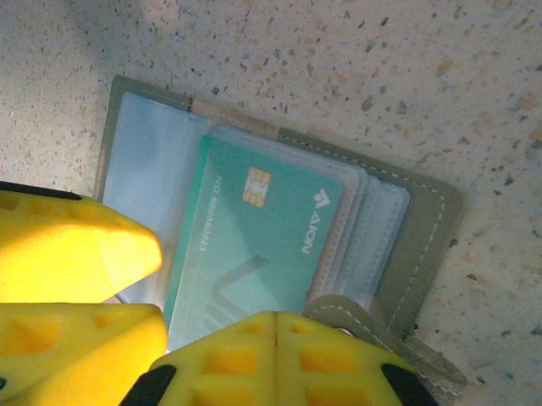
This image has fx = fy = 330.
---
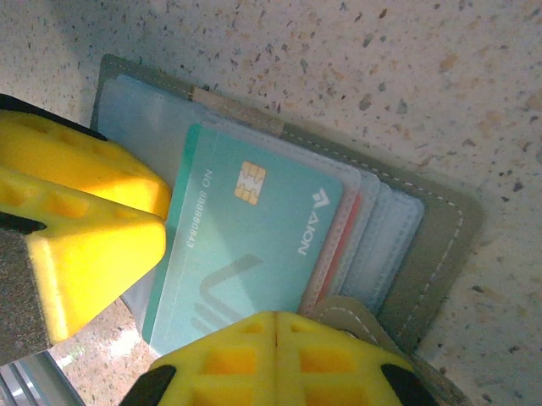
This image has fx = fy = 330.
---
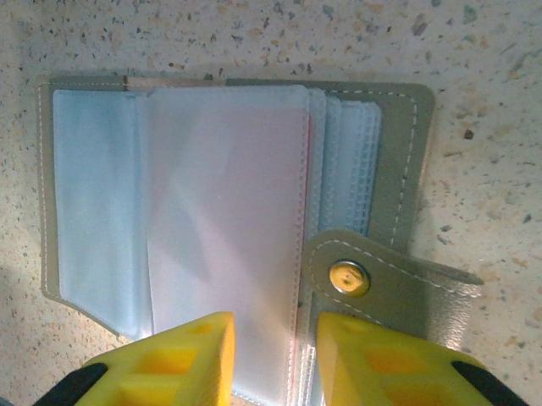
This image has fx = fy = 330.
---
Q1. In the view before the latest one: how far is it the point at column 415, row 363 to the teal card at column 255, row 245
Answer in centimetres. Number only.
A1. 5.0

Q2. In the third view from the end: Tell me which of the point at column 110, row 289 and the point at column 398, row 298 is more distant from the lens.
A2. point at column 110, row 289

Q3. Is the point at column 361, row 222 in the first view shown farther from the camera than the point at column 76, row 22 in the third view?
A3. no

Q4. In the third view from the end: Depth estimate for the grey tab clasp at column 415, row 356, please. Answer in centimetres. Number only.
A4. 7.5

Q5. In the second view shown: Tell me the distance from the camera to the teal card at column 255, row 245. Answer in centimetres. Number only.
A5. 9.6

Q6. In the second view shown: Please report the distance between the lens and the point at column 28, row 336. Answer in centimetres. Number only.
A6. 8.2

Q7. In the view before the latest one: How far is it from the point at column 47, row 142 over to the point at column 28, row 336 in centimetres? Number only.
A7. 6.2

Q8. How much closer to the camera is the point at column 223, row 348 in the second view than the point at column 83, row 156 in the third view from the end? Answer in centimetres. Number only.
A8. 12.3

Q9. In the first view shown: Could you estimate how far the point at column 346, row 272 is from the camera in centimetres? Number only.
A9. 9.7

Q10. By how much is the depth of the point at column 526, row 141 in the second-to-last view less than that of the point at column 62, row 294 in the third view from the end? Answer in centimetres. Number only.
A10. 4.7

